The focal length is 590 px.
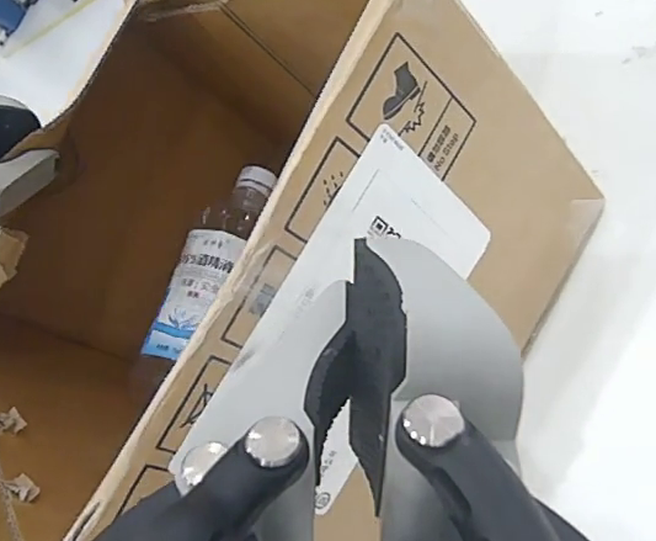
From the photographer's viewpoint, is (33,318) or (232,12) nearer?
(232,12)

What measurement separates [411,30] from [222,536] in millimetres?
148

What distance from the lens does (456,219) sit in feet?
0.688

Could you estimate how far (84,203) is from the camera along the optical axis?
0.346 m

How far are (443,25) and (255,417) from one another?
0.139 m

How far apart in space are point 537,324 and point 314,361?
0.616 ft

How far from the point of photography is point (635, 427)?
22.4 centimetres

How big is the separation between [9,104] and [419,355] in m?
0.302

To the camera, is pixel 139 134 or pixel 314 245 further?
pixel 139 134

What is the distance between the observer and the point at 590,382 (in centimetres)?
24.4

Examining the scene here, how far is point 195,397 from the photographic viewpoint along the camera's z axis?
0.175 m

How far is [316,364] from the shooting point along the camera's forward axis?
0.105 m

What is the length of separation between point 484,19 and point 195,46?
199 millimetres

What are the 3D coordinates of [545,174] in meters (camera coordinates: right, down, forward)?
(0.087, -0.039, 0.232)

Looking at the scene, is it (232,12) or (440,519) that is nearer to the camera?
(440,519)

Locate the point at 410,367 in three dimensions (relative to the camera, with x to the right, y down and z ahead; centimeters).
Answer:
(1.3, 1.5, 9.2)

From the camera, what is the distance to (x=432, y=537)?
83 millimetres

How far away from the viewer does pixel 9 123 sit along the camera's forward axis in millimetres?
312

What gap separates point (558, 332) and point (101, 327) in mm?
269

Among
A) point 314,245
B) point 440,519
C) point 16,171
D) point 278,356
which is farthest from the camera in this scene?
point 16,171

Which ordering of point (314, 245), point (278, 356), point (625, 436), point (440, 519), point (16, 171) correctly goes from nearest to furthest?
1. point (440, 519)
2. point (278, 356)
3. point (314, 245)
4. point (625, 436)
5. point (16, 171)

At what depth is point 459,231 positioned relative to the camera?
212 mm

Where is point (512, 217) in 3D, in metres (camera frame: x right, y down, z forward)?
(0.072, -0.021, 0.227)
